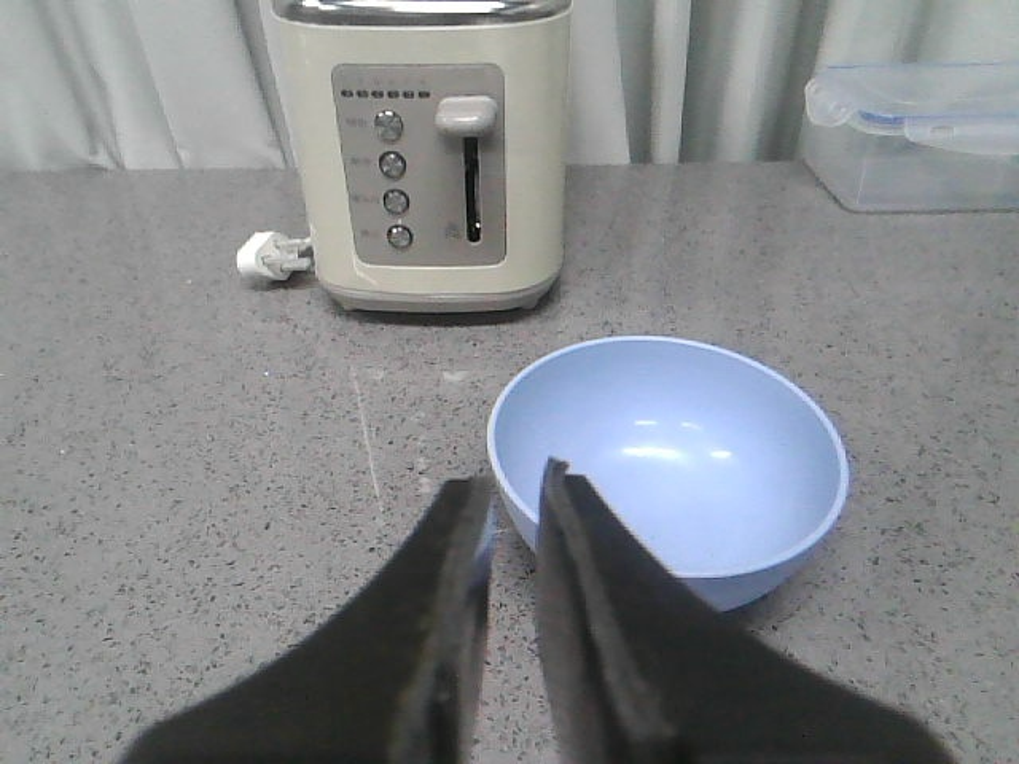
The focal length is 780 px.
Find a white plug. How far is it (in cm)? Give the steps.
Location: (271, 255)
Endpoints: (238, 255), (300, 255)
Apparent size = 300 - 238 = 62 px
Real size ≈ 3.7 cm
Distance from the camera = focal length · real size / apparent size = 780 · 3.7 / 62 = 46.5 cm
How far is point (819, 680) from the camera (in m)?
0.07
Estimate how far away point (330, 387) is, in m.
0.42
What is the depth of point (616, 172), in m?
0.66
